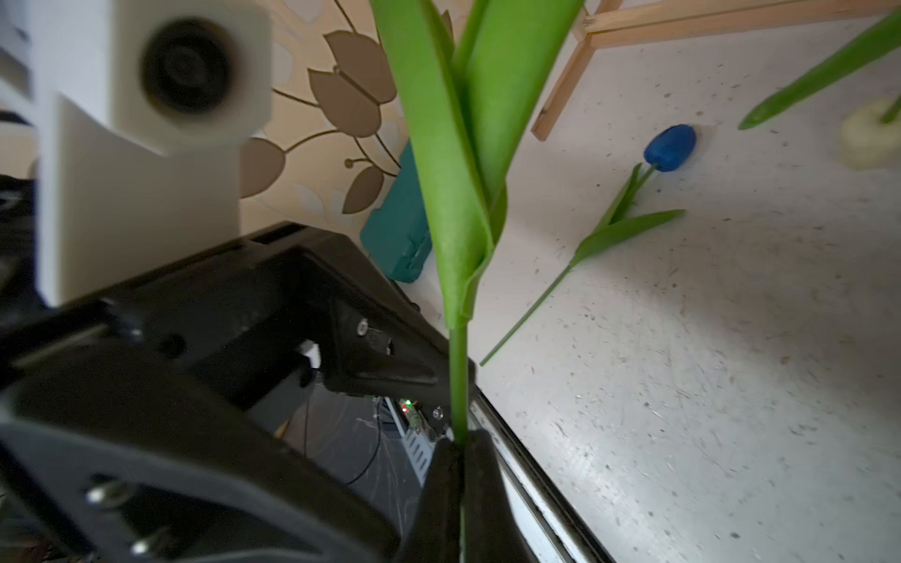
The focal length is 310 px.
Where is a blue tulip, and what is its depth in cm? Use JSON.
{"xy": [670, 147], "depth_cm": 29.2}
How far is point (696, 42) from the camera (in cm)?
33.3
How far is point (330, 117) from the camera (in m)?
0.565
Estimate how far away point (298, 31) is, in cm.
49.4
